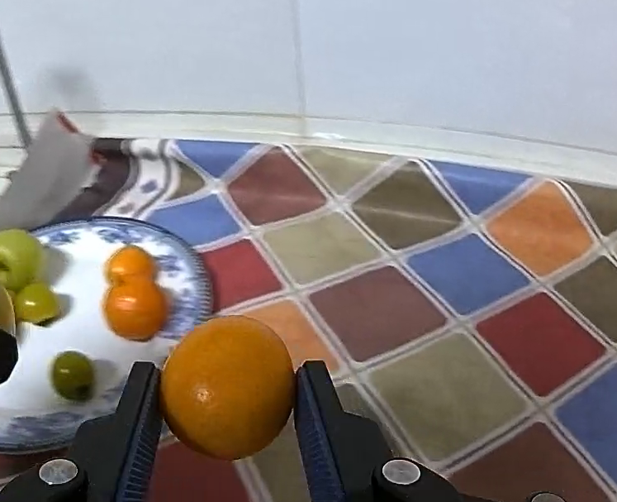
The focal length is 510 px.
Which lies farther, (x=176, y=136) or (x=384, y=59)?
(x=176, y=136)

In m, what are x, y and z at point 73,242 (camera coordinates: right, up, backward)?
(-0.185, 0.006, -0.375)

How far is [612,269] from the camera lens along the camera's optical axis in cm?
34.3

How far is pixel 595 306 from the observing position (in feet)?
1.031

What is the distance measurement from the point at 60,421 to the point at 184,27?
1.051 ft

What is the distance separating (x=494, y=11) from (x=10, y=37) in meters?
0.460

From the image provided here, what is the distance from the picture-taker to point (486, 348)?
29.3cm

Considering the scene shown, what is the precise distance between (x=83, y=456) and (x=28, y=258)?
0.290 meters

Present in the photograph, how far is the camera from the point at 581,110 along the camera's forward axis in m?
0.348

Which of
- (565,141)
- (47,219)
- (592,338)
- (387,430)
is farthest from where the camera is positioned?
(47,219)

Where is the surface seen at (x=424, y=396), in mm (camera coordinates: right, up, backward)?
(65, -79, -268)

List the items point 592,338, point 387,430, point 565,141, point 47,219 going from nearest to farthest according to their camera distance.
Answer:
1. point 387,430
2. point 592,338
3. point 565,141
4. point 47,219

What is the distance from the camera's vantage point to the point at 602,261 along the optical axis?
349 millimetres

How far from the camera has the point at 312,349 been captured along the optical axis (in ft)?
0.975

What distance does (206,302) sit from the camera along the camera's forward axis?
0.314 m

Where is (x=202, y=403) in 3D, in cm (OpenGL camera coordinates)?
(-2.2, -3.3, -10.5)

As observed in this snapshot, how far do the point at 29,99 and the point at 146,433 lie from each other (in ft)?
1.670

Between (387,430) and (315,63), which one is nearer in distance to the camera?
(387,430)

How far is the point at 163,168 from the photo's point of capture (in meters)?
0.448

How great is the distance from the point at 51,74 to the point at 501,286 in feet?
1.499

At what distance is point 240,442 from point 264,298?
228mm

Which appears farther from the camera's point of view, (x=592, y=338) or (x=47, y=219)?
(x=47, y=219)

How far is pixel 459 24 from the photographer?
33.8 cm
